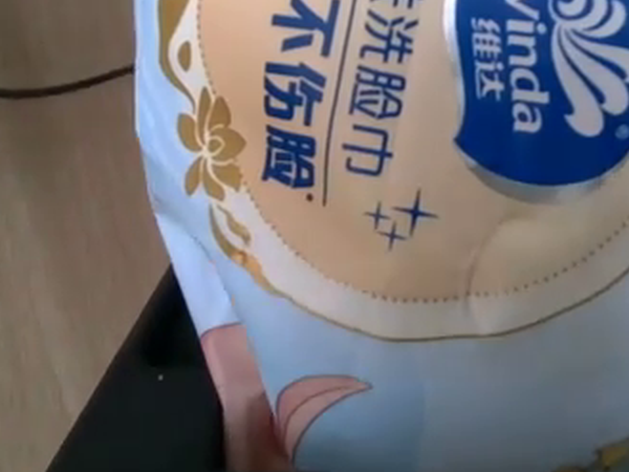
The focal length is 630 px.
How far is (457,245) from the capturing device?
0.065 metres

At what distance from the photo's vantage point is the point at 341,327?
0.070m

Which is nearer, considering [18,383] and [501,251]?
[501,251]

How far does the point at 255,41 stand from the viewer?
6.2cm

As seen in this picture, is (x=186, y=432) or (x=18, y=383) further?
(x=18, y=383)

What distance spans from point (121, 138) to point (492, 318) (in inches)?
14.62

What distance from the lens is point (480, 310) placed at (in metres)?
0.067

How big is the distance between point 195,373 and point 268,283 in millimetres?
21

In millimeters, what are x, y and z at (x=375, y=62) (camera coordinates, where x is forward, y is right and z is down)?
(60, 6, -17)

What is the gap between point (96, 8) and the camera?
393 millimetres

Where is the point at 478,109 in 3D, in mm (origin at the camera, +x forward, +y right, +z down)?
(59, 16, -12)

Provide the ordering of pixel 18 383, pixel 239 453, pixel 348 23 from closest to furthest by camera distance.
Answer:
pixel 348 23 → pixel 239 453 → pixel 18 383

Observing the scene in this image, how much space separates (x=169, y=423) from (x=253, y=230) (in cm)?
2.7

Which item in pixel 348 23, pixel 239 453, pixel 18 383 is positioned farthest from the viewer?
pixel 18 383

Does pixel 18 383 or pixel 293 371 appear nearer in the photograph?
pixel 293 371

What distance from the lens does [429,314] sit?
0.068m

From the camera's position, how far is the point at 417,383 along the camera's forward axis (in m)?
0.071

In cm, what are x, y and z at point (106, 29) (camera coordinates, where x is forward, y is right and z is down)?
(39.8, -13.1, -13.1)

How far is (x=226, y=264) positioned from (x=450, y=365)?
0.028 meters

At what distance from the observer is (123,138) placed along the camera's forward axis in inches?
15.91

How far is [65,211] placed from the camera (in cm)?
37.2

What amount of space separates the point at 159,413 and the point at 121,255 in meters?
0.340

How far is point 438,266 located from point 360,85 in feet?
0.068
